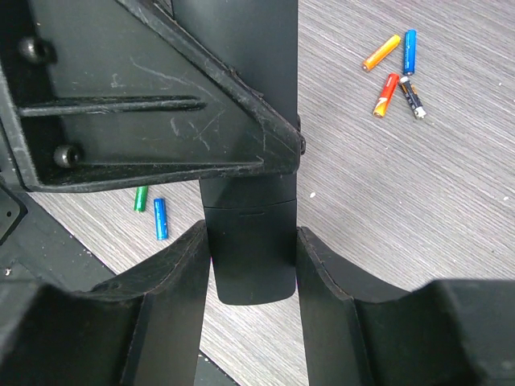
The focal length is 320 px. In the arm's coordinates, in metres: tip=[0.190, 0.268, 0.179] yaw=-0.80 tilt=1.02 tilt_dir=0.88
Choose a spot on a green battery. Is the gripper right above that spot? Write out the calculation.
Green battery: at (140, 203)
Where the gripper would land: (252, 230)
Error right in the picture ≈ -0.149 m
Error up in the picture ≈ 0.032 m
Picture right, in the arm's axes = (cos(yaw), sin(yaw)) = (cos(-0.80), sin(-0.80)) = (0.697, -0.717)
Picture up, in the arm's axes = (-sin(yaw), cos(yaw)) = (0.717, 0.697)
Move = error right × picture right + error up × picture up = -0.149 × (0.697, -0.717) + 0.032 × (0.717, 0.697) = (-0.081, 0.129) m
Target = tip + move = (0.190, 0.268) + (-0.081, 0.129) = (0.109, 0.397) m
Distance to move = √((-0.081)² + 0.129²) = 0.152 m
Lined up (within 0.02 m)? 0.152 ≥ 0.02, so no
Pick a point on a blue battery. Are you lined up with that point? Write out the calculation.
Blue battery: at (410, 39)
Where the gripper would land: (252, 230)
Error right in the picture ≈ 0.124 m
Error up in the picture ≈ 0.185 m
Picture right, in the arm's axes = (cos(yaw), sin(yaw)) = (cos(-0.80), sin(-0.80)) = (0.697, -0.717)
Picture up, in the arm's axes = (-sin(yaw), cos(yaw)) = (0.717, 0.697)
Move = error right × picture right + error up × picture up = 0.124 × (0.697, -0.717) + 0.185 × (0.717, 0.697) = (0.219, 0.040) m
Target = tip + move = (0.190, 0.268) + (0.219, 0.040) = (0.409, 0.308) m
Distance to move = √(0.219² + 0.040²) = 0.223 m
Lined up (within 0.02 m)? 0.223 ≥ 0.02, so no
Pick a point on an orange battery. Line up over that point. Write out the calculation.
Orange battery: at (372, 60)
Where the gripper would land: (252, 230)
Error right in the picture ≈ 0.088 m
Error up in the picture ≈ 0.167 m
Picture right, in the arm's axes = (cos(yaw), sin(yaw)) = (cos(-0.80), sin(-0.80)) = (0.697, -0.717)
Picture up, in the arm's axes = (-sin(yaw), cos(yaw)) = (0.717, 0.697)
Move = error right × picture right + error up × picture up = 0.088 × (0.697, -0.717) + 0.167 × (0.717, 0.697) = (0.181, 0.053) m
Target = tip + move = (0.190, 0.268) + (0.181, 0.053) = (0.371, 0.321) m
Distance to move = √(0.181² + 0.053²) = 0.189 m
Lined up before moving (within 0.02 m)? 0.189 ≥ 0.02, so no
